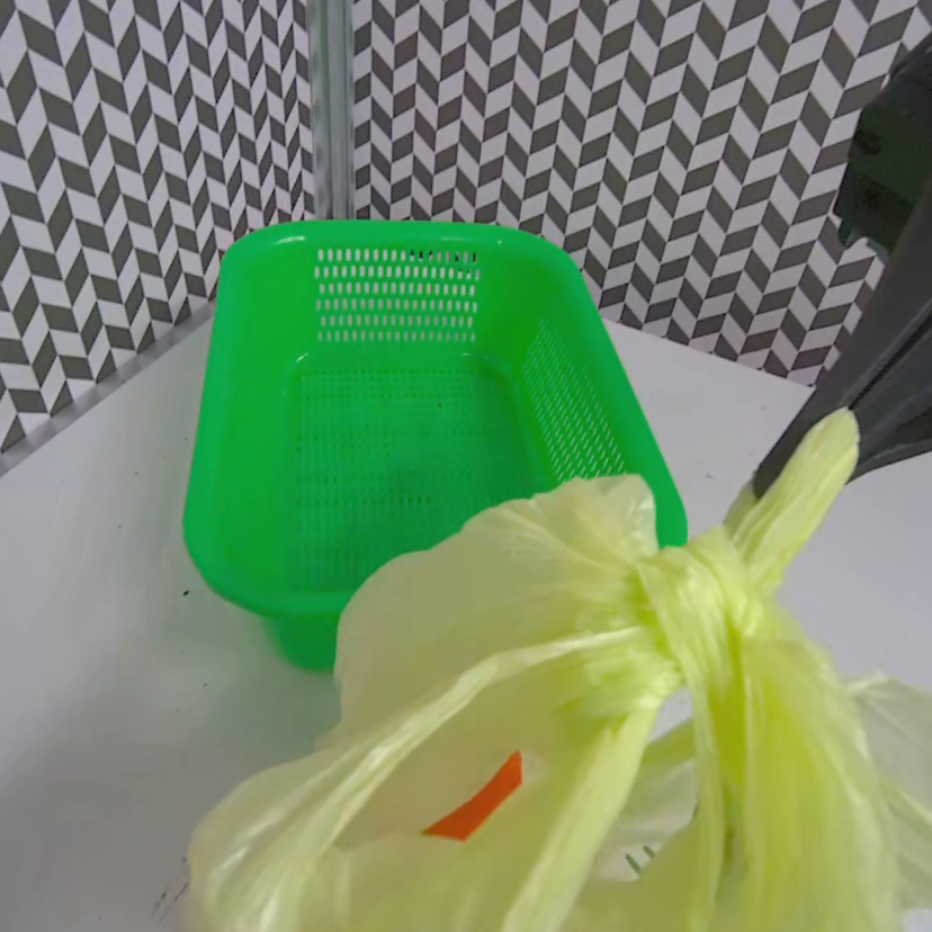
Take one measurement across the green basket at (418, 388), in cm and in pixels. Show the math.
Actual span ≈ 28.2 cm
Opposite edges: (189, 485), (610, 338)
Span in the image = sqrt((610 - 189)^2 + (485 - 338)^2) = 446 px
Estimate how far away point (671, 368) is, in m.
0.660
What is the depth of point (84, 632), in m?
0.457
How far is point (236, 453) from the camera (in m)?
0.461
